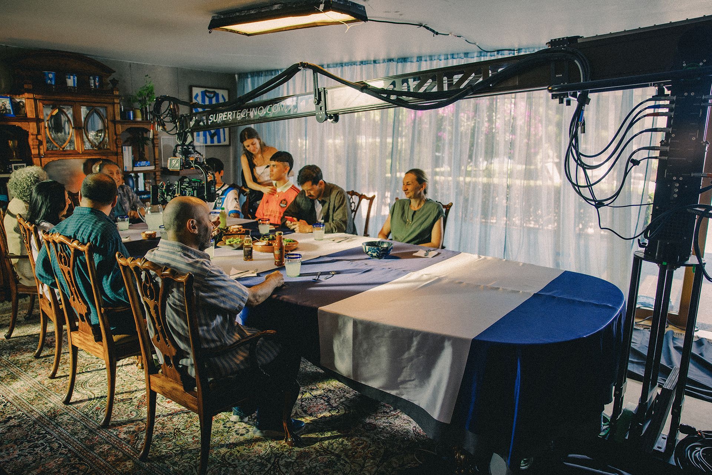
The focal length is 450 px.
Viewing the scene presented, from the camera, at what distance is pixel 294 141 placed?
6066 millimetres

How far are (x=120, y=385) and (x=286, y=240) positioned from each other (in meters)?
1.30

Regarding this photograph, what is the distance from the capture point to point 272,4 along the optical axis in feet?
8.64

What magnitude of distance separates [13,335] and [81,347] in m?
1.43

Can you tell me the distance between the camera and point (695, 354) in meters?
3.08

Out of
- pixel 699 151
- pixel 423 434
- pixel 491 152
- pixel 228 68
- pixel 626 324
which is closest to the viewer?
pixel 699 151

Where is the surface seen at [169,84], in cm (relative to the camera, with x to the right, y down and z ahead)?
(-235, -193, 573)

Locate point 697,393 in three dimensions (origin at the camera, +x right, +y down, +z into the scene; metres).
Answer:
(1.69, 0.77, 2.25)

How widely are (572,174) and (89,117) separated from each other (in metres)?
4.79

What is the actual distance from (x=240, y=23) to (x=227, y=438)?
2.32 meters

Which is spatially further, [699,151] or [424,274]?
[424,274]

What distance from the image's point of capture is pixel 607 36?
56.2 inches

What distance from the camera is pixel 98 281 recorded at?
2240 mm

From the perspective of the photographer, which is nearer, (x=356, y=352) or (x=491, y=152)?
(x=356, y=352)

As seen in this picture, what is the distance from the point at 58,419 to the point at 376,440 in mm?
1653

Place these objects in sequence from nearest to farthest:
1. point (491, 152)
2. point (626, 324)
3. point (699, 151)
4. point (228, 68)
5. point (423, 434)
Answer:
point (699, 151)
point (626, 324)
point (423, 434)
point (491, 152)
point (228, 68)

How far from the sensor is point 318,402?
2500mm

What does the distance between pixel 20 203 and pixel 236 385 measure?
100 inches

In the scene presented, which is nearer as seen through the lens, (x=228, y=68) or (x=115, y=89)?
(x=115, y=89)

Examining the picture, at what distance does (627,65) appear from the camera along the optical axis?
55.6 inches

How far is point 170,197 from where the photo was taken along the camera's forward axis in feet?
8.42

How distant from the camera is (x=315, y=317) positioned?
1893 millimetres

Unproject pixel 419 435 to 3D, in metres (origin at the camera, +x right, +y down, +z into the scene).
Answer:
(0.31, 0.96, 2.21)
